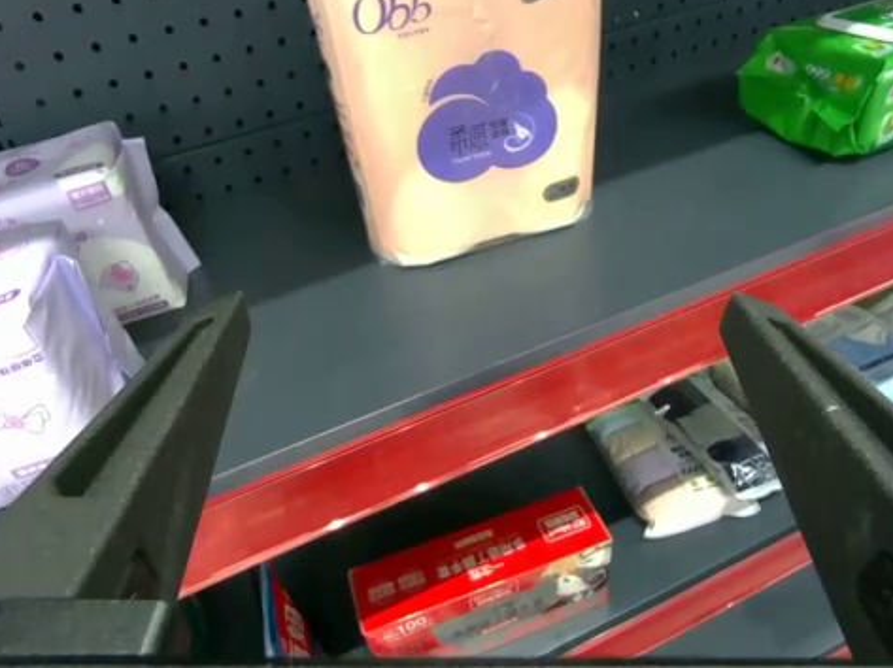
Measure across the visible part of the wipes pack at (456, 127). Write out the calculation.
Real span ≈ 15.7 cm
Opposite edges: (342, 127), (593, 127)
Span in the image = 593 - 342 = 251 px
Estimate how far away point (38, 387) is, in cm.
27.1
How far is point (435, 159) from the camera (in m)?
0.37
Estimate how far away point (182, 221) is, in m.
0.52
